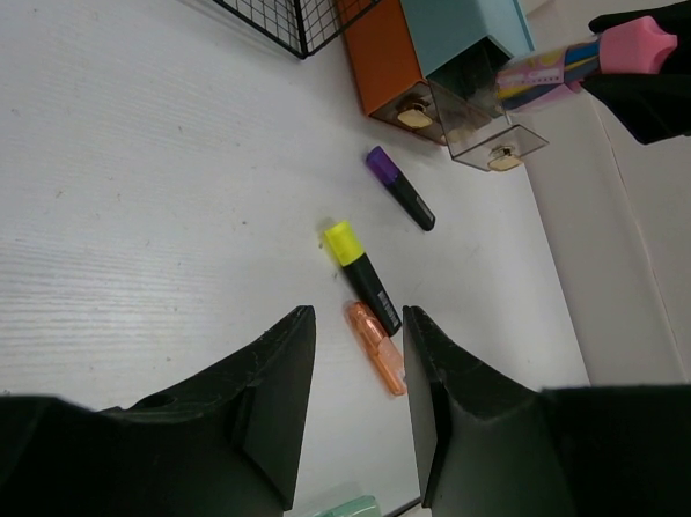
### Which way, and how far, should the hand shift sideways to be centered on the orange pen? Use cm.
right by 0.2 cm

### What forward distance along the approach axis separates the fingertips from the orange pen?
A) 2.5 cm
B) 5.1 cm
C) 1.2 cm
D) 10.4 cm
D

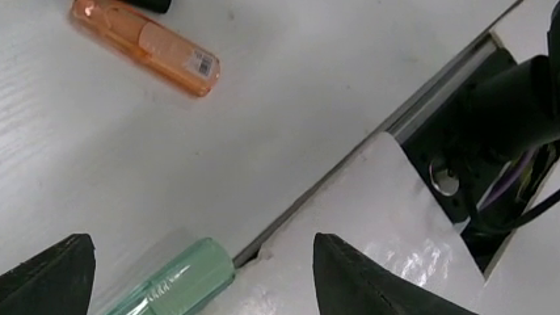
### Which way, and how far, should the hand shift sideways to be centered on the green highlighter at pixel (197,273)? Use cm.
left by 0.5 cm

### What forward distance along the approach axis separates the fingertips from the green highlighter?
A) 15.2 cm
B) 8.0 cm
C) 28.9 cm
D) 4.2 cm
D

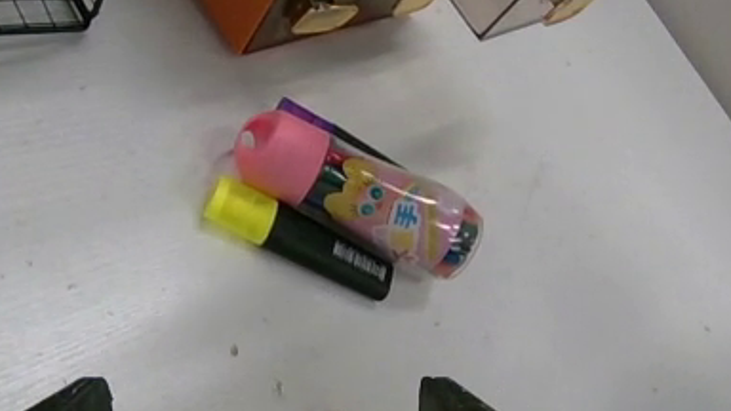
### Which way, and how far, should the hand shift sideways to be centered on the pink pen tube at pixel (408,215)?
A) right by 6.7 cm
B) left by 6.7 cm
A

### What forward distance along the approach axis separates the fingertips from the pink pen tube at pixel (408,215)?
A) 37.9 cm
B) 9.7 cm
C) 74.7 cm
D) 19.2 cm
D

